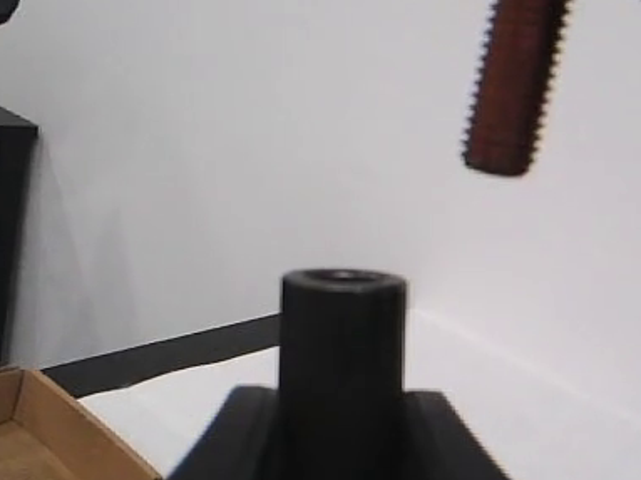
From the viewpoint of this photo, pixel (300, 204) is 1.040 meters away.
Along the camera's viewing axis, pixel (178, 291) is 1.221 meters out.
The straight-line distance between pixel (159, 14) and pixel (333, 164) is 0.382 meters.
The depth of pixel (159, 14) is 1.176 meters.
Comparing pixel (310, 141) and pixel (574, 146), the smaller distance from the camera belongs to pixel (574, 146).
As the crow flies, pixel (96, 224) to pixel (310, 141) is 0.489 meters.
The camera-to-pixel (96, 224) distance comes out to 1.342 meters.
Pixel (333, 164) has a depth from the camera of 0.995 meters.
